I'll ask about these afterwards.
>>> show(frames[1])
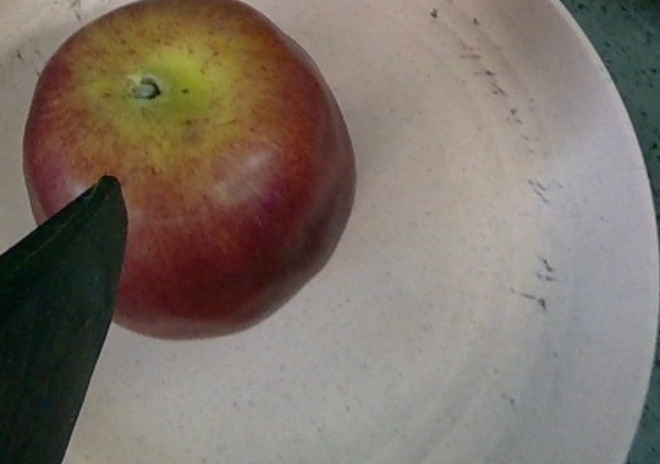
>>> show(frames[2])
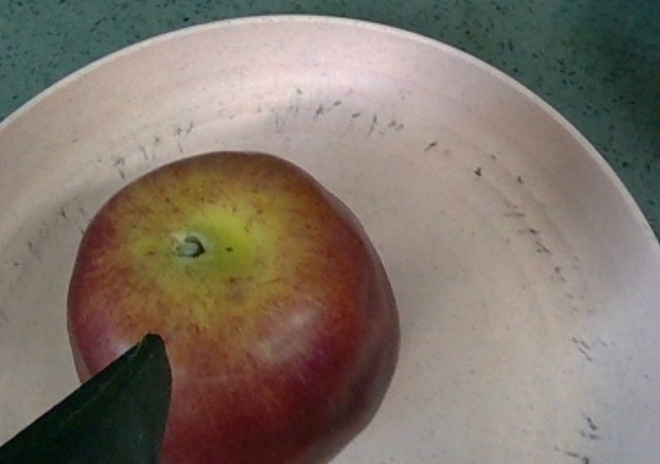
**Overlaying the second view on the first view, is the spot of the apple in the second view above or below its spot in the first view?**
below

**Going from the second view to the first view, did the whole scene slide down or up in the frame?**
up

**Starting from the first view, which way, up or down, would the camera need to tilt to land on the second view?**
up

